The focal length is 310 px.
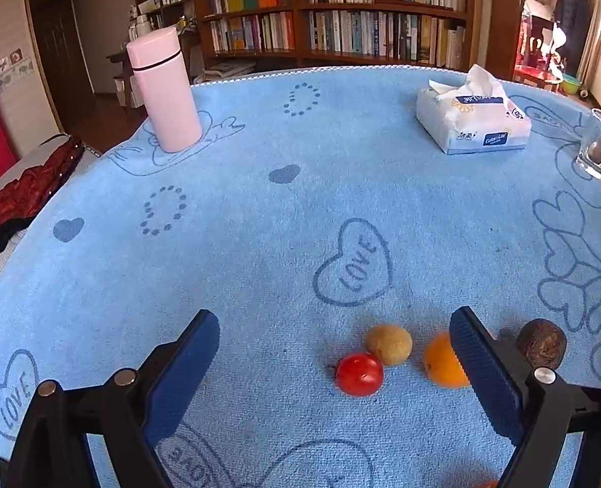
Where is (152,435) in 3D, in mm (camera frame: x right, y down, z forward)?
(-39, 49, 63)

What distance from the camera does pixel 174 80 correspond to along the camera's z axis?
31.4 centimetres

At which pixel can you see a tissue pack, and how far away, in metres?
(471, 123), 0.280 metres

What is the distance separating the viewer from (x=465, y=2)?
776 mm

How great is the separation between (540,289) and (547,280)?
13 mm

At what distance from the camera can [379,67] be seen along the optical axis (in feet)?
1.355

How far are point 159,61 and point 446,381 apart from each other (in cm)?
39.3

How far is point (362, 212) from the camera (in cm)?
26.2

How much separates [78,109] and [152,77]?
4.252 meters

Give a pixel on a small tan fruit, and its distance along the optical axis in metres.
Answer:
(389,345), 0.168 metres

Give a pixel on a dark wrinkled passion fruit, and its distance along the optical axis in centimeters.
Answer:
[541,342], 14.5 centimeters

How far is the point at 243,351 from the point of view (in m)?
0.195

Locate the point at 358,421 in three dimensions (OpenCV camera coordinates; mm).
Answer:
(31, 103, 158)

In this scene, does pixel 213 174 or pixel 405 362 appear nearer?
pixel 405 362

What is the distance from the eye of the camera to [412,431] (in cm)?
14.7

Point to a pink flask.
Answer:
(165,96)

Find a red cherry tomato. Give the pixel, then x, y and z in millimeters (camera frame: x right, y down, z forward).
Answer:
[360,375], at (31, 72, 157)

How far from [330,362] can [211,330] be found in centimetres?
9.9

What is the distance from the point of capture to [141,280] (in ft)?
0.756

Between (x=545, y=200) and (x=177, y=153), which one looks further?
(x=177, y=153)

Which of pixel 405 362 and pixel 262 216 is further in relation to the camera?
pixel 262 216

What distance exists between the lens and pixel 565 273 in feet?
0.623
